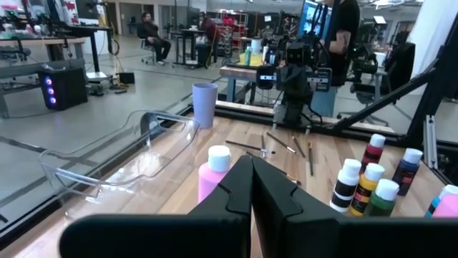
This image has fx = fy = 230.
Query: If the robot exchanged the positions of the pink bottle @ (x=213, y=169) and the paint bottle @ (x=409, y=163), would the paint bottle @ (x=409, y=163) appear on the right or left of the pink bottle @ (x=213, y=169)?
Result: Left.
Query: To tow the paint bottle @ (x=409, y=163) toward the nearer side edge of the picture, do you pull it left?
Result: No.
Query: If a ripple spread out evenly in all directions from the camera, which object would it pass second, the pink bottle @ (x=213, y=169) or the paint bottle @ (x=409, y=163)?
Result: The paint bottle.
